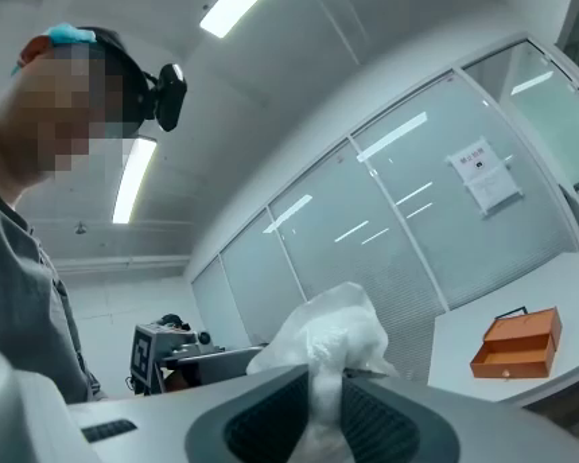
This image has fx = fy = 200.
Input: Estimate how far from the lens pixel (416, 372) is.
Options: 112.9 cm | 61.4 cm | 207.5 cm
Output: 112.9 cm
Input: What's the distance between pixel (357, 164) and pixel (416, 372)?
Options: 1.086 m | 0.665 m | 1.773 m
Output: 1.773 m
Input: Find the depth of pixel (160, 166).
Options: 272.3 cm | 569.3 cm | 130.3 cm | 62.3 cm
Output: 272.3 cm
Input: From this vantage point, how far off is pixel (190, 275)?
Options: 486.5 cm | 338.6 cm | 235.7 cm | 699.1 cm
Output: 338.6 cm
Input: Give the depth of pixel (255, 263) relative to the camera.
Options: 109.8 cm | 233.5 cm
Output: 233.5 cm
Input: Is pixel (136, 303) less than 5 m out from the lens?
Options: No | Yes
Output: Yes
